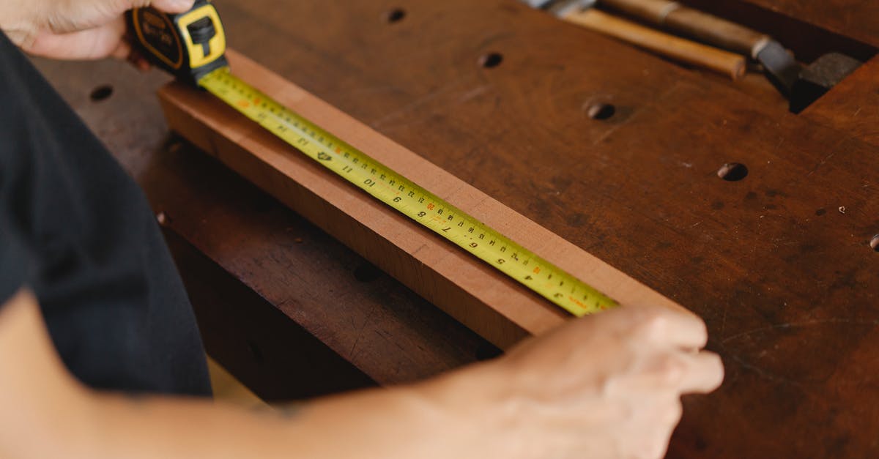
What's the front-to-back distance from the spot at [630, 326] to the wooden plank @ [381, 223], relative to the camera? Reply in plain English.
0.125 meters more distance.

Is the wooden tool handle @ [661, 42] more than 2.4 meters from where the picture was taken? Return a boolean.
False

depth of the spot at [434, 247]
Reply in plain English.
Its depth is about 0.775 meters.

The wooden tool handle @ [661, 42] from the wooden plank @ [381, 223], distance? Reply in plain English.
Somewhere around 0.325 meters.

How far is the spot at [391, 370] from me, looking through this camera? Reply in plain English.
The depth is 0.772 meters.

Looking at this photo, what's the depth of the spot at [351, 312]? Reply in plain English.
Depth: 0.805 meters.

